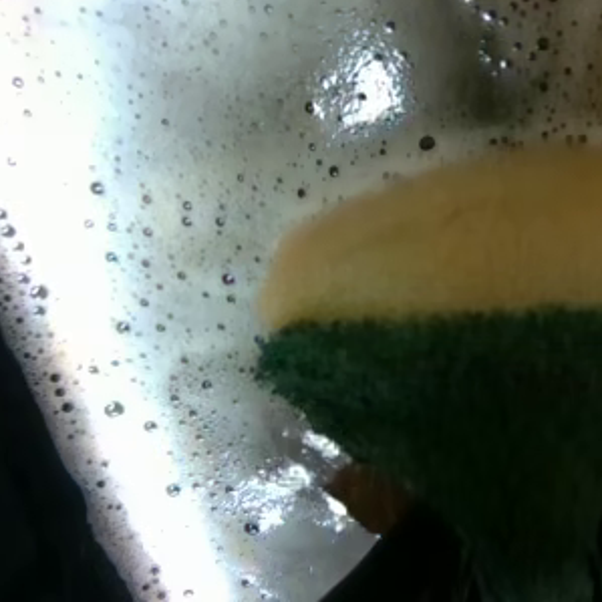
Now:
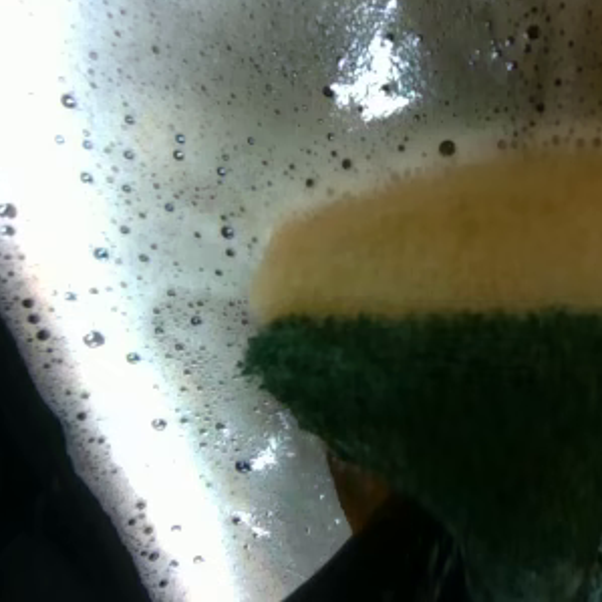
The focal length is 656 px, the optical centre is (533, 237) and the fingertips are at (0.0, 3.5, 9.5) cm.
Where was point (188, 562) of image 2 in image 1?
out of view
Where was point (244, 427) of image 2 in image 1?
[252, 489]
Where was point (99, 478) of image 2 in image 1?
[116, 544]
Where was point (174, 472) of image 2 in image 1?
[186, 537]
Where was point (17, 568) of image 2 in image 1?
out of view
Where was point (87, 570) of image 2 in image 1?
out of view
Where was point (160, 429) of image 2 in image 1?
[173, 495]
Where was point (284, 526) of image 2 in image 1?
[292, 586]
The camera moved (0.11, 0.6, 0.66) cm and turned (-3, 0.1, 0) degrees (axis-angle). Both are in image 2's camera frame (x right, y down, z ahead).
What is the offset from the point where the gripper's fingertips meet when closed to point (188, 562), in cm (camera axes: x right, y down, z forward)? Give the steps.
Match in image 1: out of view, so can't triangulate
Depth ≈ 9.2 cm
Right of the camera = (x - centre x) × depth / focal length = (188 - 533) × 9.2 / 656 = -4.8 cm
Down from the camera = (y - centre y) × depth / focal length = (562 - 237) × 9.2 / 656 = 4.6 cm
Offset = (right, down, depth) - fingertips = (-4.8, 4.6, 9.2) - (0.0, 3.5, 9.5) = (-4.8, 1.1, -0.3) cm
If I closed now, would that point be between the fingertips? maybe
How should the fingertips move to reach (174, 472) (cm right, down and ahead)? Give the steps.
Match in image 1: (186, 537)
Lens distortion: small
Corrected for the turn = (186, 537) rotated by (3, -0.1, 0) degrees = (192, 497)
Disparity in y = 497 - 472 = 25 px
Pixels from centre = 497 - 237 = 260 px
Depth = (focal length × move down - pixels from centre × move ahead) / disparity = (656 × 0.6 - 260 × 0.66) / 25 = (393.6 - 171.6) / 25 = 222 / 25 = 8.9 cm
Right of the camera = (x - centre x) × depth / focal length = (174 - 533) × 8.9 / 656 = -4.9 cm
Down from the camera = (y - centre y) × depth / focal length = (472 - 237) × 8.9 / 656 = 3.2 cm
Offset = (right, down, depth) - fingertips = (-4.9, 3.2, 8.9) - (0.0, 3.5, 9.5) = (-4.9, -0.3, -0.6) cm
If I closed now, would that point be between the fingertips? maybe
